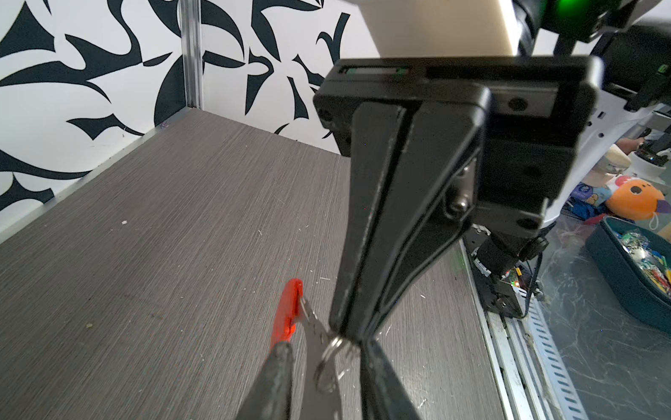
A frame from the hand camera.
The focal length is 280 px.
What's the z-distance of point (14, 243) from the camera?
Answer:
37.2 cm.
What's the depth to point (47, 369)?
Answer:
29.5 cm.
By how much does the camera's distance to point (554, 362) exceed its distance to point (51, 340)?
Answer:
16.1 cm.
